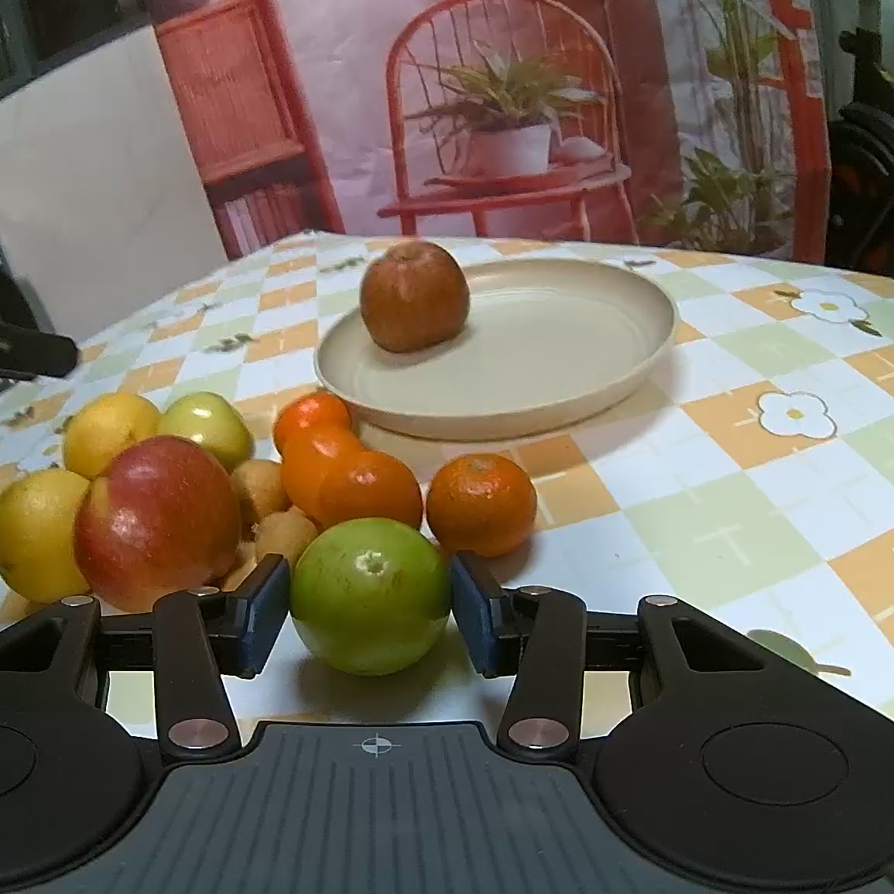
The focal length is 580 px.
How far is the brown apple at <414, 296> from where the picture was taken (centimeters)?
Estimated at 31.2 centimeters.
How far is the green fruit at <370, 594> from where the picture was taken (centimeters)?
Estimated at 12.6 centimeters.
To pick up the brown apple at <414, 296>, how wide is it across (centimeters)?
6.3 centimeters or so.
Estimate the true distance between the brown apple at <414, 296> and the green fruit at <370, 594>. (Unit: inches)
Roughly 8.5 inches.
